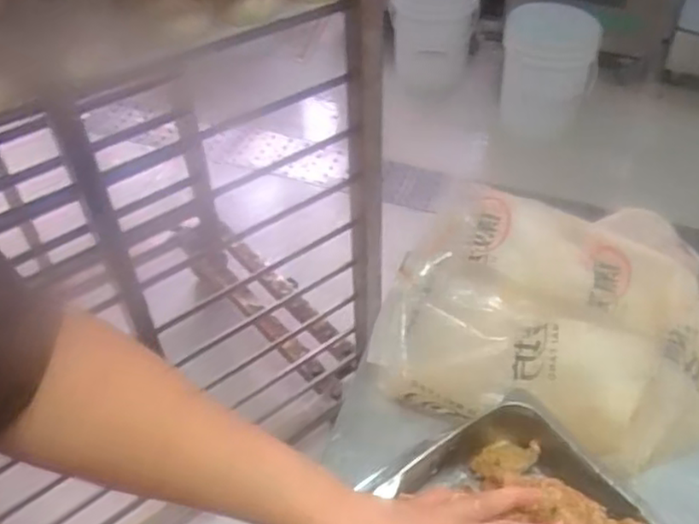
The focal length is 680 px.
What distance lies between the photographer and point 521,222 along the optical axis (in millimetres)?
691

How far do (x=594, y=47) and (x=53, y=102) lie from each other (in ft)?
5.474

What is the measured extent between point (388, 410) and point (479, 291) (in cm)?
15.4

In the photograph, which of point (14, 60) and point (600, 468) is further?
point (14, 60)

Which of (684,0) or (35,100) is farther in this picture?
(684,0)

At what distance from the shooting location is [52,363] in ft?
1.183

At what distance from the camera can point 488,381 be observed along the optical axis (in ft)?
2.067

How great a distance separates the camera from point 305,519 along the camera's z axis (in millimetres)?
399

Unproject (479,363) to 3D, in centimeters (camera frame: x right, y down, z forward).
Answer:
(12.2, 9.4, 63.0)

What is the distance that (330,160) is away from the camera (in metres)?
2.187

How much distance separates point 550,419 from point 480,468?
0.075 meters

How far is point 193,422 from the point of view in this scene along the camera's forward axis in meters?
0.390

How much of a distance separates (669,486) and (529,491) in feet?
0.688

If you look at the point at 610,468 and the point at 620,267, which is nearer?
the point at 610,468

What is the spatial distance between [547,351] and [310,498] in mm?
304

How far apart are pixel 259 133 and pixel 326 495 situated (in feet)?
6.470

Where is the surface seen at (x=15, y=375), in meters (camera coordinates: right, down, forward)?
(-0.153, 0.052, 0.339)

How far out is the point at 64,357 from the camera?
362 mm

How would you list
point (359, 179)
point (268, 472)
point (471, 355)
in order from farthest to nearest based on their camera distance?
point (359, 179), point (471, 355), point (268, 472)

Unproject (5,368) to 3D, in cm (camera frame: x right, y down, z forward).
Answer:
(-15.1, 4.6, 32.5)

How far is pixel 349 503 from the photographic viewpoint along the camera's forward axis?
41.8cm

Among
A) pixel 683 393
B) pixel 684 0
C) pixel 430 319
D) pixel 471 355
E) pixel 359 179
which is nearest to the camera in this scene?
pixel 683 393

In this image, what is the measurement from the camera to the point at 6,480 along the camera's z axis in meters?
1.023
